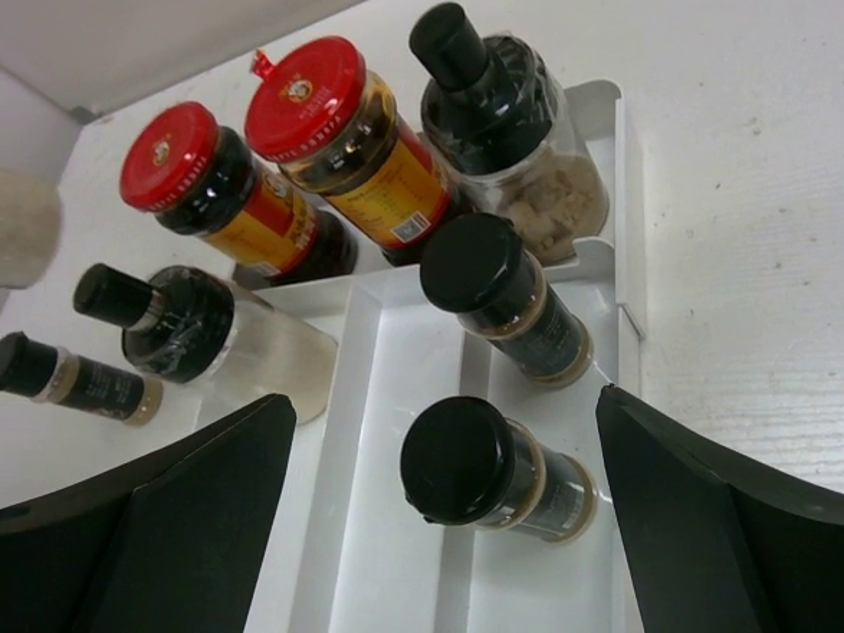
Q1. Of the black-topped bottle @ column 503, row 118 and the slim bottle @ column 72, row 384, which is nearer to your fingertips?
Options: the black-topped bottle | the slim bottle
A1. the black-topped bottle

Q2. Euclidean distance, fingertips → the white divided tray @ column 388, row 584?
Options: 18.1 cm | 9.2 cm | 35.8 cm
A2. 18.1 cm

